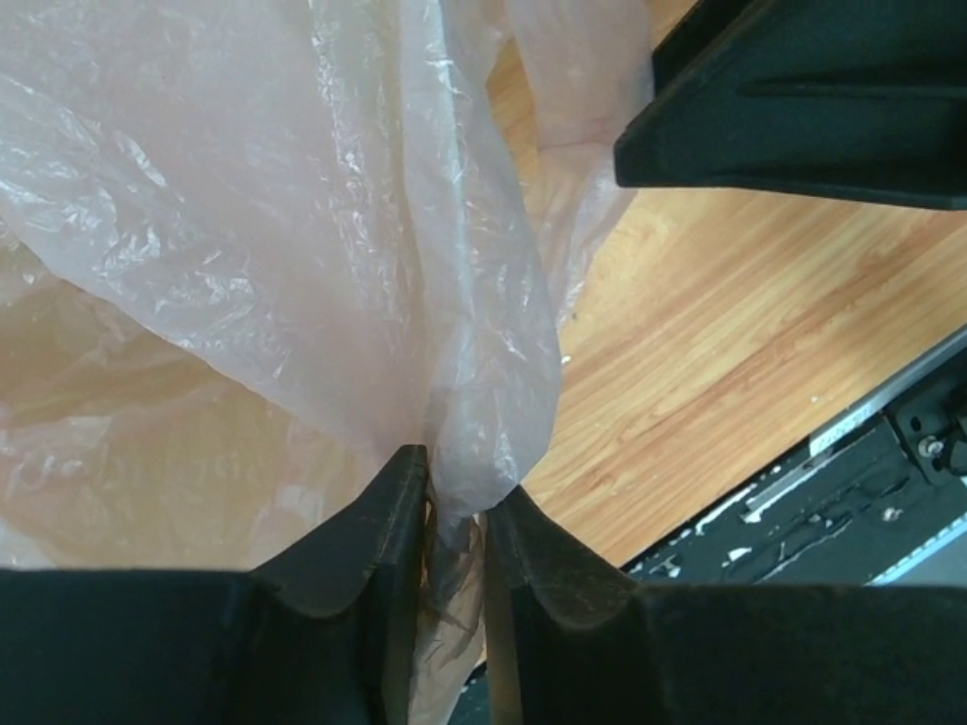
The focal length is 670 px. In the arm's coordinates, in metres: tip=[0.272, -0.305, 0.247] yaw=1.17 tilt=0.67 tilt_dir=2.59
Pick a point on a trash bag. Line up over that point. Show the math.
Trash bag: pixel (183, 271)
Going straight down, the gripper lands at: (450, 461)
Offset right in the image ≈ -0.073 m
Offset up in the image ≈ 0.037 m
Image right, in the arm's axes = (cos(yaw), sin(yaw)) = (cos(1.17), sin(1.17)) = (0.390, 0.921)
Image up, in the arm's axes = (-sin(yaw), cos(yaw)) = (-0.921, 0.390)
Move = offset right × image right + offset up × image up = -0.073 × (0.390, 0.921) + 0.037 × (-0.921, 0.390) = (-0.063, -0.053) m
Goal = tip + move = (0.272, -0.305) + (-0.063, -0.053) = (0.209, -0.358) m
Distance to move = √((-0.063)² + (-0.053)²) = 0.082 m
Lined up to begin with (within 0.02 m)? 0.082 ≥ 0.02, so no
